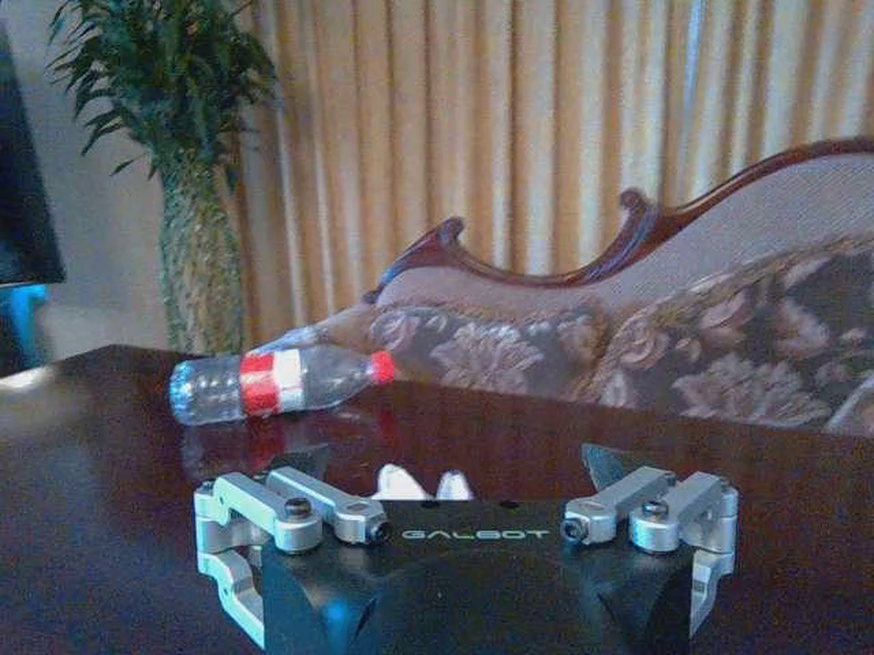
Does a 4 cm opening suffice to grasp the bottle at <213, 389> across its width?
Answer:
No.
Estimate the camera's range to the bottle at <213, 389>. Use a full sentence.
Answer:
The bottle at <213, 389> sits 48.8 cm from the camera.
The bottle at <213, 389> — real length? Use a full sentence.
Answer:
The longest measurement of the bottle at <213, 389> is around 21.0 cm.
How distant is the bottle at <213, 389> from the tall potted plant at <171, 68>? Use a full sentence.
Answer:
The tall potted plant at <171, 68> and the bottle at <213, 389> sit about 175.3 cm from each other.
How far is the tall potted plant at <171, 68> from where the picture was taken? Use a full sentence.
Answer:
The distance between the lens and the tall potted plant at <171, 68> is 179.7 cm.
